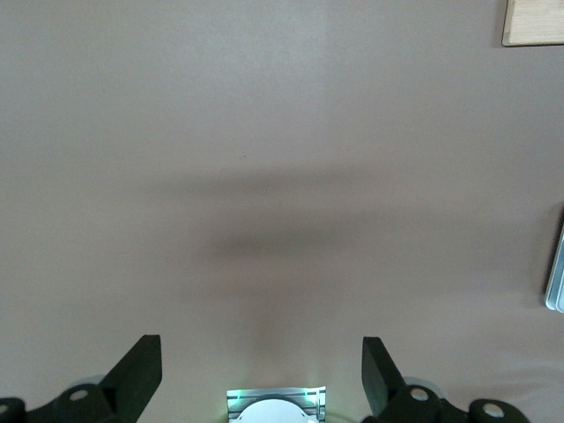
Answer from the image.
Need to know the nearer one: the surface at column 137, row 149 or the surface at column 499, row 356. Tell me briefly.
The surface at column 137, row 149 is nearer the lens.

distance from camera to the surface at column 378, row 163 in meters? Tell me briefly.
Estimated at 0.524m.

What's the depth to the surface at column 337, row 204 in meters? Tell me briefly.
The surface at column 337, row 204 sits about 0.543m away.

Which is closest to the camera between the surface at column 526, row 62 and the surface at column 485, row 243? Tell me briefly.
That would be the surface at column 526, row 62.

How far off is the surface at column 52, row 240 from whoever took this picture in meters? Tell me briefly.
About 0.546m.

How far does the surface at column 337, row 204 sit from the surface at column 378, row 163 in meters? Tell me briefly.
Around 0.089m, point to point.

